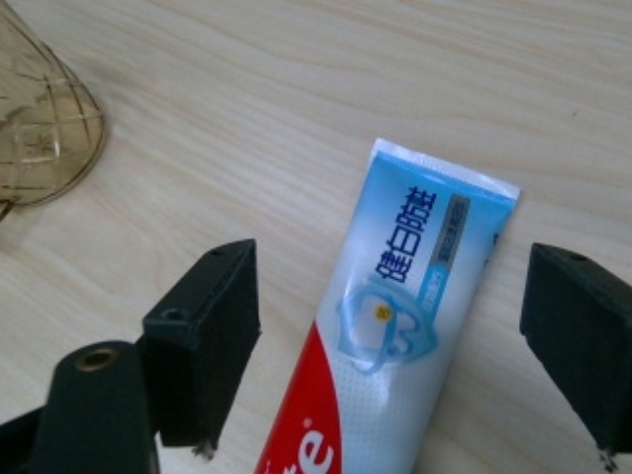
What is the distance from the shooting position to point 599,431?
7.0 centimetres

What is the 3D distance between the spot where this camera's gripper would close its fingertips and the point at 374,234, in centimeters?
3.7

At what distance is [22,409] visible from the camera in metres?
0.17

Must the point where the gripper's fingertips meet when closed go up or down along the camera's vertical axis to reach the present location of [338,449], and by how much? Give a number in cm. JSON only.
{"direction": "down", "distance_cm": 5.2}

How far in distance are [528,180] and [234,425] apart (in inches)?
5.73

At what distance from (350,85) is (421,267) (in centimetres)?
10.3

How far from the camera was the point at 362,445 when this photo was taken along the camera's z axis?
119mm

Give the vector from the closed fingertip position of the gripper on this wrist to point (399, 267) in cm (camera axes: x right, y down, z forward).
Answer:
(1.1, 0.4, 3.1)

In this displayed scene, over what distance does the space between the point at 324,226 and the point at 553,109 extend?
10.9 cm

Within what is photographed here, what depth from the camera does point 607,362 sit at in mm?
68

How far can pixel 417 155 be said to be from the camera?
6.54 inches

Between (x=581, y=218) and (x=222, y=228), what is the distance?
0.472ft

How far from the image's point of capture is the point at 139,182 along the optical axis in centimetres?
20.5

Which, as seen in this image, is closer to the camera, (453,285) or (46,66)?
(453,285)

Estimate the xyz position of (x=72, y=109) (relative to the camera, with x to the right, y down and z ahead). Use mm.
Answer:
(-107, -56, 196)

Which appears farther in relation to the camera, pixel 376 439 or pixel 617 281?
pixel 376 439

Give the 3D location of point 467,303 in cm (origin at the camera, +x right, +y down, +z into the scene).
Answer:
(5.1, 2.2, 14.0)

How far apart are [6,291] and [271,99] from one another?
14.5cm

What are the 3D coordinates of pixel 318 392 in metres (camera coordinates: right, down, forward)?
(0.001, 0.045, 0.126)

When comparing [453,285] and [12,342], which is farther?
[12,342]

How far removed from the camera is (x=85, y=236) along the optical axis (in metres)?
0.20

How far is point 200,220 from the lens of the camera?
19.0 centimetres

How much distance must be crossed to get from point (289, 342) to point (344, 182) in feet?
0.23

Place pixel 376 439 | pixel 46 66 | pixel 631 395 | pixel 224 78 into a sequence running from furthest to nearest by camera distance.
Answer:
pixel 224 78 > pixel 46 66 > pixel 376 439 > pixel 631 395

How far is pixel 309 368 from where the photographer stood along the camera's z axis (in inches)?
5.15

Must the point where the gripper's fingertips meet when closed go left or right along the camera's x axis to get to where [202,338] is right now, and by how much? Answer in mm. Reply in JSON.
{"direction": "left", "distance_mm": 36}

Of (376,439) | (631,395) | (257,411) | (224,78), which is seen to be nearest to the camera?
(631,395)
